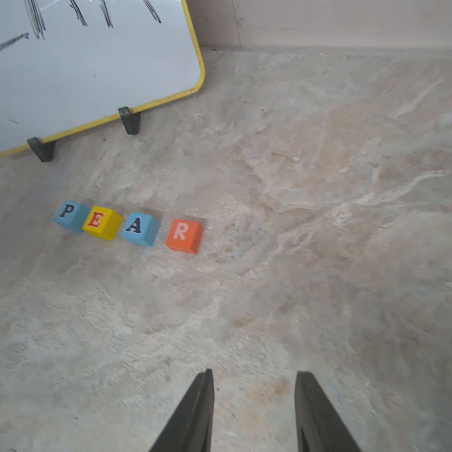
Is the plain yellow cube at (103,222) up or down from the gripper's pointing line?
Down
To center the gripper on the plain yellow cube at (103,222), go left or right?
Left
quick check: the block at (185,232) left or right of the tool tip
Left
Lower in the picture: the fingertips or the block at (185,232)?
The fingertips
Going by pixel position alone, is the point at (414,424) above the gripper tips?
No
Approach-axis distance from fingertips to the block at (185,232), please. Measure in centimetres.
18.2 cm
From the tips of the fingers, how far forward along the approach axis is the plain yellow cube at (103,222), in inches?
8.2 in
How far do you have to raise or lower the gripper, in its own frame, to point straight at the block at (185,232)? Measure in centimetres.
Down by 2.7 cm
